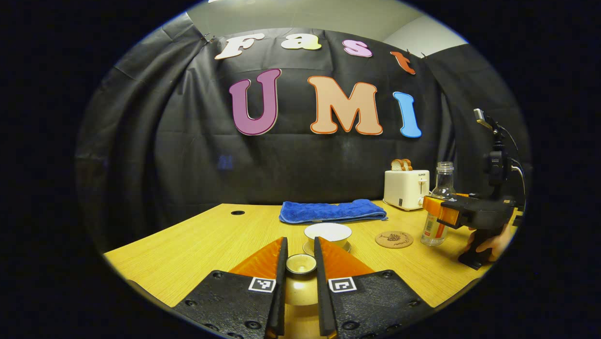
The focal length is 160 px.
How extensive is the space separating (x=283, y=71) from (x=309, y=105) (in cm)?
24.5

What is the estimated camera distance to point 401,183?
485 millimetres

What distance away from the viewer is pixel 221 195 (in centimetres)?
65.1

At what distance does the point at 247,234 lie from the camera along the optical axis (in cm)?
33.7

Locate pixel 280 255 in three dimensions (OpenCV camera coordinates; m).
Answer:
(-0.017, 0.082, 0.111)

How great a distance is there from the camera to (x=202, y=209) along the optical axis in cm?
60.6

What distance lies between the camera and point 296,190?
66.0 centimetres

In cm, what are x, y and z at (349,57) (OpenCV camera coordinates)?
(26.4, -68.6, 59.3)

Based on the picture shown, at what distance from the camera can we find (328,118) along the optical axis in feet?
1.93

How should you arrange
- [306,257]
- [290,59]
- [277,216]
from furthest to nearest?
1. [290,59]
2. [277,216]
3. [306,257]

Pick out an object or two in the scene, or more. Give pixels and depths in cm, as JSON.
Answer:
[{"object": "blue towel", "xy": [331, 211], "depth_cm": 43.3}, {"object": "teacup lid", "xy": [300, 263], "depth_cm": 10.7}, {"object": "wooden table", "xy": [195, 245], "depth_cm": 23.3}, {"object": "coaster", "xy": [394, 239], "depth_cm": 26.8}]

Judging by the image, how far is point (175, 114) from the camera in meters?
0.53

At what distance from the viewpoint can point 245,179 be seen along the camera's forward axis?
2.141 feet

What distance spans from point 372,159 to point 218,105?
78.0 centimetres

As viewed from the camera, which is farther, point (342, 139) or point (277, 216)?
point (342, 139)

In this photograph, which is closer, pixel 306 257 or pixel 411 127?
pixel 306 257

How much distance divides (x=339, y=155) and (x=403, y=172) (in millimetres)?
277

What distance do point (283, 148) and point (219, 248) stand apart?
48.4 cm
